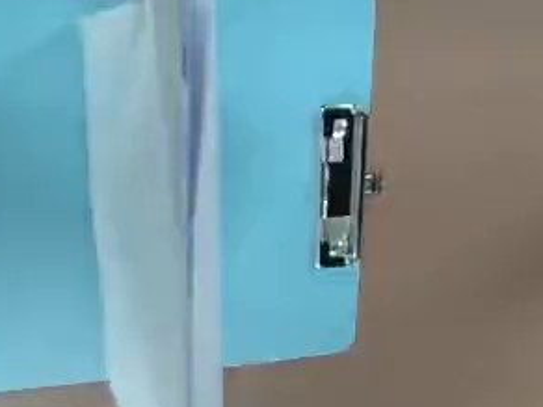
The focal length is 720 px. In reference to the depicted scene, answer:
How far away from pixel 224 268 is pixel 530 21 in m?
0.230

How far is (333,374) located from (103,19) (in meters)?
0.263

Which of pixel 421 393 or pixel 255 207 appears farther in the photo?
pixel 421 393

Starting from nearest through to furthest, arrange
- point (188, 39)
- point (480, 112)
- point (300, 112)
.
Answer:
point (188, 39), point (300, 112), point (480, 112)

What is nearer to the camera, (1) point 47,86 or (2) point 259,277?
(1) point 47,86

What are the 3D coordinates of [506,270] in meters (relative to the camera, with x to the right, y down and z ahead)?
(0.156, 0.045, 0.481)

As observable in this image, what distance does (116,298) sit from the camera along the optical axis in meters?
0.403

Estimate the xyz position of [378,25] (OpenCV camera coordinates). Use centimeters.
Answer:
(5.9, -9.8, 40.7)

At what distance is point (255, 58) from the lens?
1.290 feet

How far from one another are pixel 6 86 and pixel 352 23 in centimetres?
18.6

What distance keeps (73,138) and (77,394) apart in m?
0.159

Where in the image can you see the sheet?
[162, 192]

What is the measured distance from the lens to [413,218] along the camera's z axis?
0.450 metres

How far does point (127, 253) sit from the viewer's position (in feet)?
1.285

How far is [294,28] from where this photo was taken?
0.394 metres

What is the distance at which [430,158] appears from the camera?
0.441 m

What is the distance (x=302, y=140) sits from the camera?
1.358 feet

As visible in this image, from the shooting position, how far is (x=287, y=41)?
39.5 cm
